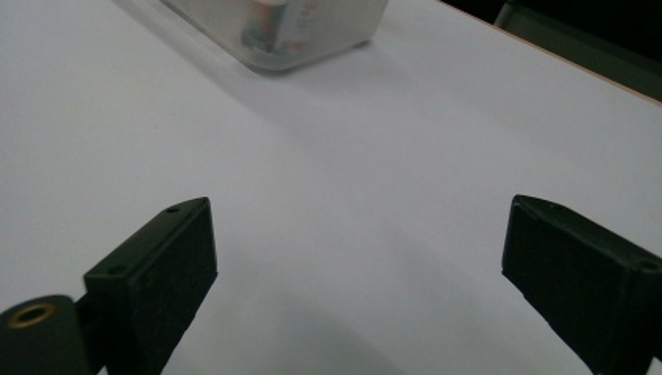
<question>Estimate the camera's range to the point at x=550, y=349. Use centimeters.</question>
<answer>The point at x=550, y=349 appears at a camera distance of 14.4 cm.</answer>
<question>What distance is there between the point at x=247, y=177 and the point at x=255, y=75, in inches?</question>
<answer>The distance separating the point at x=247, y=177 and the point at x=255, y=75 is roughly 3.6 in.</answer>
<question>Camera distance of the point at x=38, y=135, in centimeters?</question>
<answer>The point at x=38, y=135 is at a depth of 16.4 cm.</answer>
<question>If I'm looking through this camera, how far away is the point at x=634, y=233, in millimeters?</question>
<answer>From the viewpoint of this photo, the point at x=634, y=233 is 202 mm away.</answer>
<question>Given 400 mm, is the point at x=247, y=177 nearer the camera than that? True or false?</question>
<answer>true</answer>
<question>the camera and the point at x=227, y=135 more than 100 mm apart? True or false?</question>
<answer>true</answer>
